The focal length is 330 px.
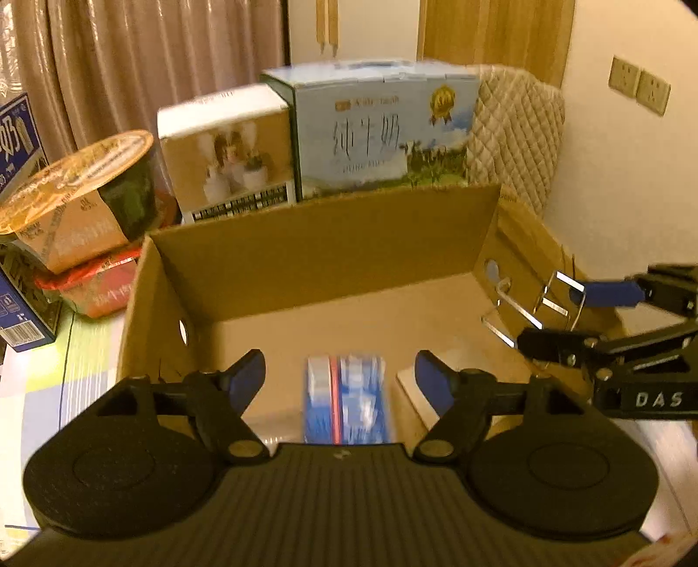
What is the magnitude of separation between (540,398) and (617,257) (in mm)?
886

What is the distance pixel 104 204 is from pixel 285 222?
6.58 inches

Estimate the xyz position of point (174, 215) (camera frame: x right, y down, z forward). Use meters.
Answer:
(-0.182, -0.067, 0.317)

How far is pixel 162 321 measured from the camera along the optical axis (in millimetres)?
223

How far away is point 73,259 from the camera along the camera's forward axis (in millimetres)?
246

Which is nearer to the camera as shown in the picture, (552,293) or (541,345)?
(541,345)

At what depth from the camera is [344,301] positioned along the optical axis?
0.348 meters

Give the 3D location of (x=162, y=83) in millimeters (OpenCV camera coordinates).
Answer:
(-651, -704, 901)

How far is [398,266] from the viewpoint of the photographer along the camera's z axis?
0.335 meters

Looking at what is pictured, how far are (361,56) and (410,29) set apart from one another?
0.644 feet

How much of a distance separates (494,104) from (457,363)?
20.02 inches

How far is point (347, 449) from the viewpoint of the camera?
61mm

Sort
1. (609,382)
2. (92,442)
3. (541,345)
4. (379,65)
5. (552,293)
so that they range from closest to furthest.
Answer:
(92,442) < (609,382) < (541,345) < (552,293) < (379,65)

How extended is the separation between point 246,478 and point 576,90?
0.976 m

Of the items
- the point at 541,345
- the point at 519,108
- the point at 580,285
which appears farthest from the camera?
the point at 519,108

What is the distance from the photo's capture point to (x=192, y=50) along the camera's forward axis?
2.825 feet

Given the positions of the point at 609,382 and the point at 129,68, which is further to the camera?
the point at 129,68

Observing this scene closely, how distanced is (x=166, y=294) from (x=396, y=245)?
8.41 inches

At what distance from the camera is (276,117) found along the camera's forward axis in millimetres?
287

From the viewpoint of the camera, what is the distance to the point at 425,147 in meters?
0.401

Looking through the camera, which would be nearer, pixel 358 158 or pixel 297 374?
pixel 297 374

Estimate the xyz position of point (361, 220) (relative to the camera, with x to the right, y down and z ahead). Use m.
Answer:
(0.018, -0.049, 0.277)

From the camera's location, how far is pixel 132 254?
10.96 inches
